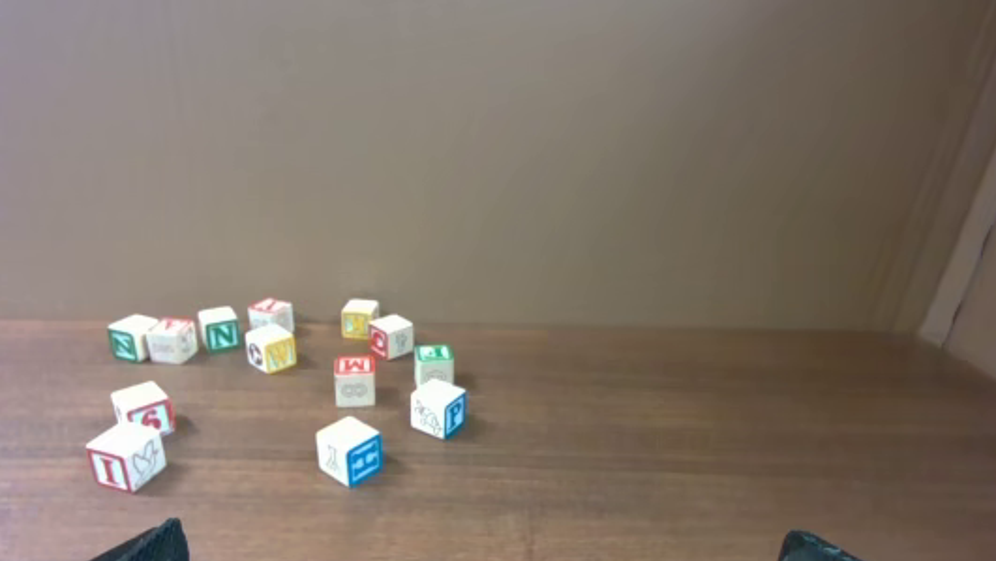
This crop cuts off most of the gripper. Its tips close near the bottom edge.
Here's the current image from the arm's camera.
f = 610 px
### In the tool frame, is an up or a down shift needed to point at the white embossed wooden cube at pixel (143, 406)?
down

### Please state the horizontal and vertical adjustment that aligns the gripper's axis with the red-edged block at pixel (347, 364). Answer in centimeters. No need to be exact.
left: 11 cm, down: 15 cm

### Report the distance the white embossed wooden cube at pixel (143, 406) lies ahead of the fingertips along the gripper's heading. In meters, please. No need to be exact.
0.29 m

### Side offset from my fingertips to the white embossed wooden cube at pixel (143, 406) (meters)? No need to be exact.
left: 0.24 m

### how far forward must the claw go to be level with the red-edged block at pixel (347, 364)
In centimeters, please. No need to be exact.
36 cm

